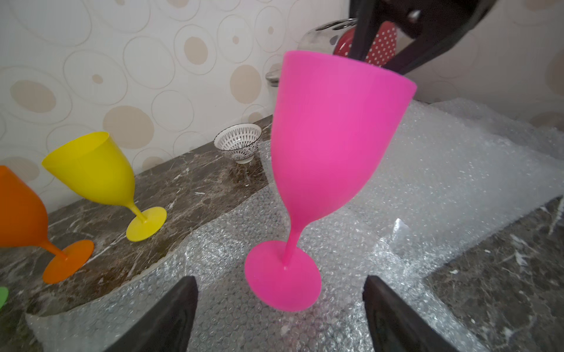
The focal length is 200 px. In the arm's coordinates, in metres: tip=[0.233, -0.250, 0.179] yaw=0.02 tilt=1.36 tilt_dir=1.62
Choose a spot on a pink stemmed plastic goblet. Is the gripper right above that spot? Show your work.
Pink stemmed plastic goblet: pixel (343, 100)
Where the gripper would land: below the image
Offset right in the image ≈ 0.040 m
Offset up in the image ≈ 0.055 m
Image right, in the arm's axes = (cos(yaw), sin(yaw)) = (cos(0.02), sin(0.02)) = (1.000, 0.020)
Image up, in the arm's axes = (-sin(yaw), cos(yaw)) = (-0.020, 1.000)
Move = offset right * image right + offset up * image up = 0.040 * (1.000, 0.020) + 0.055 * (-0.020, 1.000) = (0.039, 0.056) m
Target = tip + move = (0.233, -0.250) + (0.039, 0.056) = (0.272, -0.194) m
Distance to move = sqrt(0.039^2 + 0.056^2) = 0.068 m
Lined up (within 0.02 m)? 0.068 >= 0.02, so no
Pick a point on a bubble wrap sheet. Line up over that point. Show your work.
Bubble wrap sheet: pixel (457, 181)
Where the gripper would land: below the image
Offset right in the image ≈ 0.265 m
Offset up in the image ≈ 0.196 m
Image right, in the arm's axes = (cos(yaw), sin(yaw)) = (cos(0.02), sin(0.02)) = (1.000, 0.020)
Image up, in the arm's axes = (-sin(yaw), cos(yaw)) = (-0.020, 1.000)
Move = offset right * image right + offset up * image up = 0.265 * (1.000, 0.020) + 0.196 * (-0.020, 1.000) = (0.261, 0.201) m
Target = tip + move = (0.233, -0.250) + (0.261, 0.201) = (0.494, -0.049) m
Distance to move = sqrt(0.261^2 + 0.201^2) = 0.329 m
Lined up to begin with (within 0.02 m)? 0.329 >= 0.02, so no
